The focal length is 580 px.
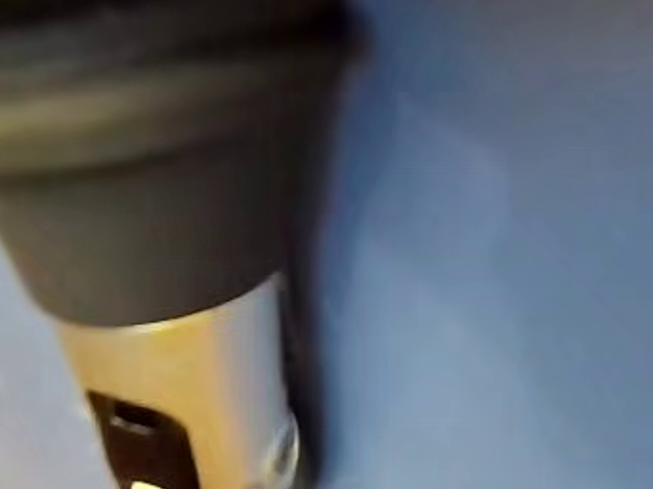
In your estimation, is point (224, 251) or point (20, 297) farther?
point (20, 297)

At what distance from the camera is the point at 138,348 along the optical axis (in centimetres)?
8.4

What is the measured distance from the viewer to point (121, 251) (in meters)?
0.073

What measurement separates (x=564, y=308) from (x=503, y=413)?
0.028 metres

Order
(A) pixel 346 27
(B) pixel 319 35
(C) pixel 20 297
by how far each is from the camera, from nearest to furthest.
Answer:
(B) pixel 319 35 < (A) pixel 346 27 < (C) pixel 20 297

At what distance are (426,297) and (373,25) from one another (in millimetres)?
49

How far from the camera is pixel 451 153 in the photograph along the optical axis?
0.090 metres

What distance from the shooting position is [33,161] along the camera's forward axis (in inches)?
2.63

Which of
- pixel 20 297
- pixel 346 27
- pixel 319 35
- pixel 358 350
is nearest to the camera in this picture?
pixel 319 35

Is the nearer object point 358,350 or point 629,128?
point 629,128

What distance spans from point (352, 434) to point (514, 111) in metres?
0.086

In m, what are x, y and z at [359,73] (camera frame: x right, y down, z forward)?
(0.005, -0.028, 0.092)

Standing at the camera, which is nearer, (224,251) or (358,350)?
(224,251)

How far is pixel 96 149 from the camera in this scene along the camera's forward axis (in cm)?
6.4

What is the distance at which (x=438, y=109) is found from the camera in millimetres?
87

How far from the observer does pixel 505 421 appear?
10.9 centimetres

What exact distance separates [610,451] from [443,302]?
0.126 ft

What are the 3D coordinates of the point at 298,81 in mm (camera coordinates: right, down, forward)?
(-3, -19, 66)

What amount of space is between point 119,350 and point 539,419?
0.073 m

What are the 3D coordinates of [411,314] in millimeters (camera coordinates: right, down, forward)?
(16, 13, 109)

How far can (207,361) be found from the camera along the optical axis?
8.5cm

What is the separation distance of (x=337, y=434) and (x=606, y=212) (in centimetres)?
8.5

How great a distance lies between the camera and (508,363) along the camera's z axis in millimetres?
102
